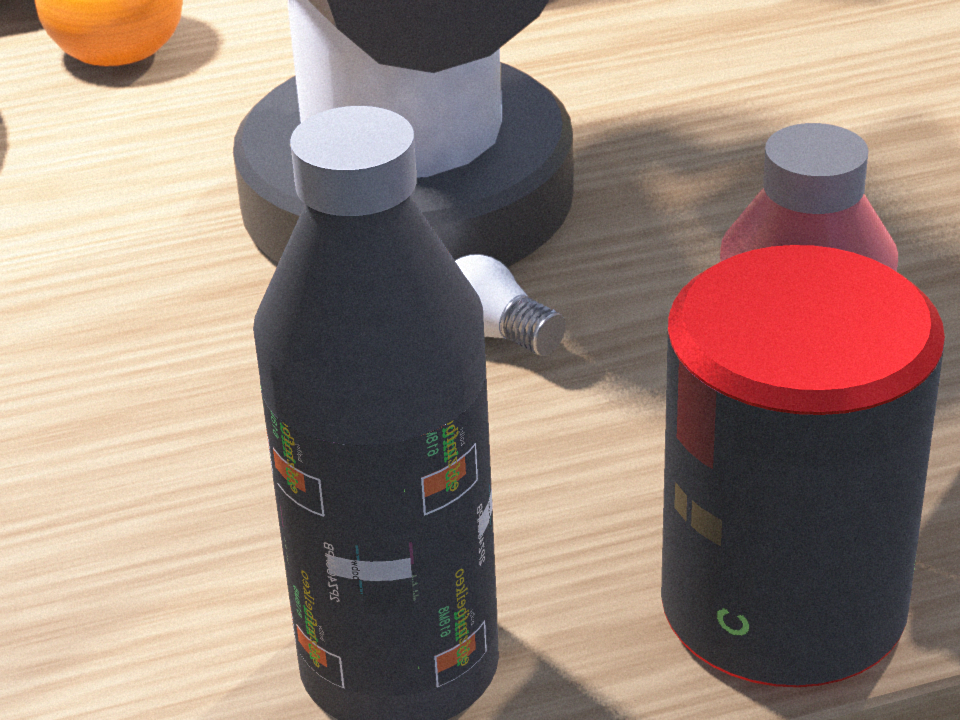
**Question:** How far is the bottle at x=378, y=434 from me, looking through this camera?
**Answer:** It's about 19.4 inches away.

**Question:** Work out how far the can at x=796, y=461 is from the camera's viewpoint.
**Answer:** I'd say 20.1 inches.

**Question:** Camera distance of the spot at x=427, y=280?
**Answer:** Its depth is about 19.2 inches.

